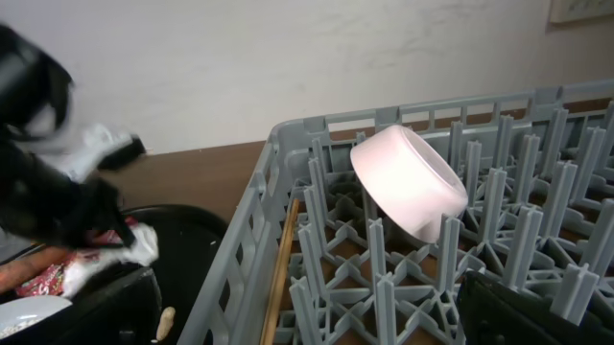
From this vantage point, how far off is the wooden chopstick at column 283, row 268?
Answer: 0.295 meters.
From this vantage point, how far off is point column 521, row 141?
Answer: 0.394 meters.
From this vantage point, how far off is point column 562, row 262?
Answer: 0.264 meters.
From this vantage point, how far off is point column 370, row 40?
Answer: 0.539 meters.
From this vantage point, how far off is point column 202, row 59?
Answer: 0.579 meters.
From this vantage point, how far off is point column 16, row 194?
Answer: 0.240 meters.
